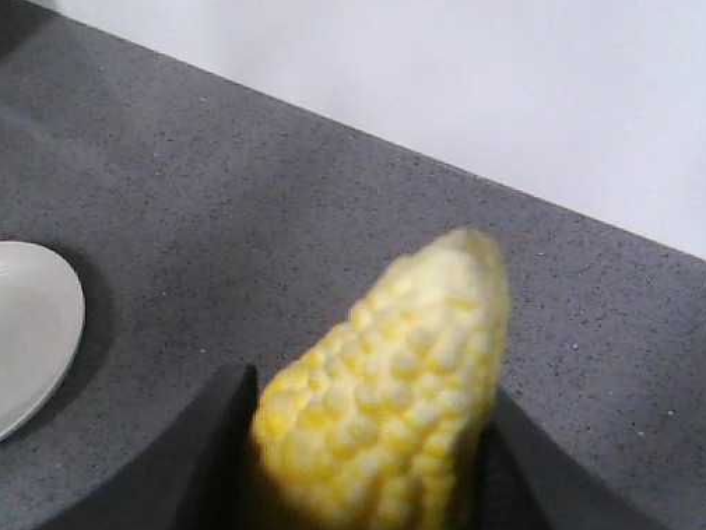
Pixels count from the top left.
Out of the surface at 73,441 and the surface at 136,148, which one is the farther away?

the surface at 136,148

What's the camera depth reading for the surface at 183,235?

about 0.625m

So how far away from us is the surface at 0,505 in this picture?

about 0.507m

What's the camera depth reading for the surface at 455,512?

about 0.095m

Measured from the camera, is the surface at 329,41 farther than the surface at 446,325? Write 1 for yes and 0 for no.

1

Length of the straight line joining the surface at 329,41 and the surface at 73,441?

about 0.381m

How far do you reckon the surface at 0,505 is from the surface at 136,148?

about 0.348m

